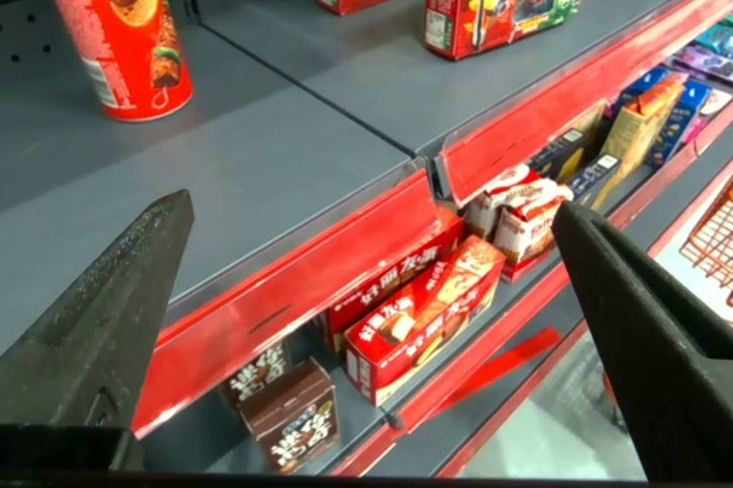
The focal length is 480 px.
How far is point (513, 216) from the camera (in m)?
0.642
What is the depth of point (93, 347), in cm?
7.9
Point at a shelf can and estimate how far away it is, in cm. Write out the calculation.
Location: (124, 40)
Endpoints: (79, 54), (173, 24)
Apparent span = sqrt((173 - 79)^2 + (54 - 24)^2) = 99 px
Actual span ≈ 6.1 cm
Depth = focal length * actual span / apparent span = 480 * 6.1 / 99 = 29.6 cm
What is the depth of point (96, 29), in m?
0.280
